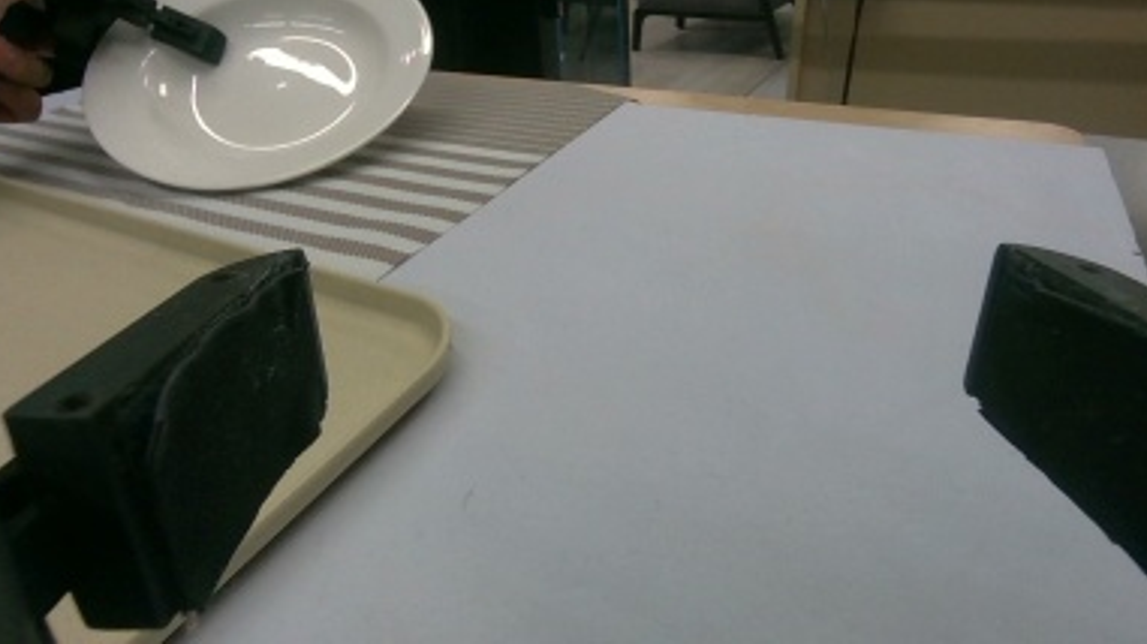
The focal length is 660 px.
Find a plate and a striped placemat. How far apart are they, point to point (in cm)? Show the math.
Plate: pixel (254, 64), depth ~ 43.5 cm
Striped placemat: pixel (459, 161), depth ~ 39.7 cm
Difference across the image ~ 16.2 cm
Depth difference = 43.5 - 39.7 = 3.8 cm
Total distance = sqrt(difference across the image**2 + depth difference**2) = sqrt(16.2**2 + 3.8**2) = 16.6 cm
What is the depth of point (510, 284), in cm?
27.5
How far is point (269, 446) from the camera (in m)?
0.08
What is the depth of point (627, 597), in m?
0.15
